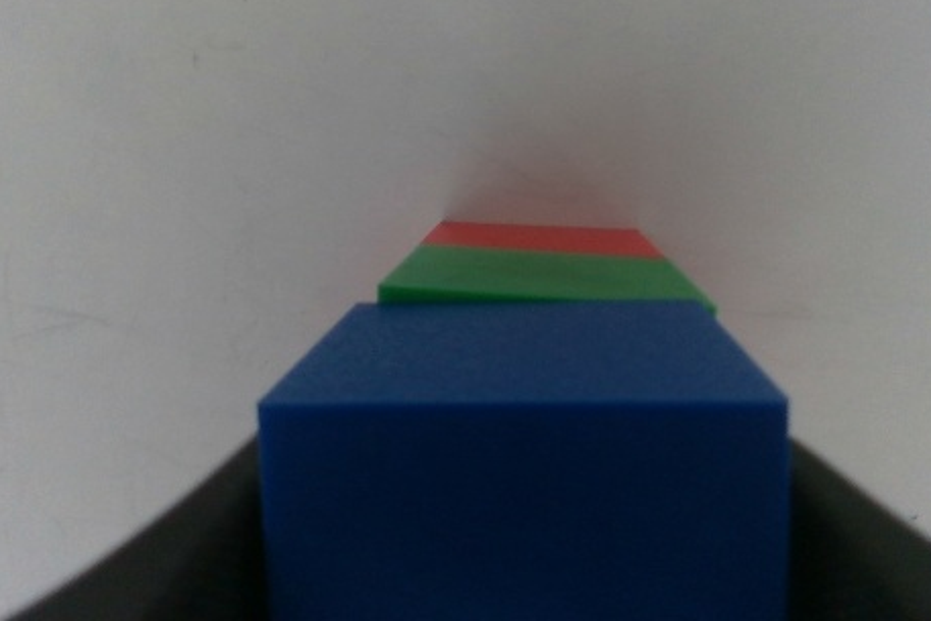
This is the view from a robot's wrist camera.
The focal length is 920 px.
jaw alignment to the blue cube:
Left 0.0 in / up 0.5 in.
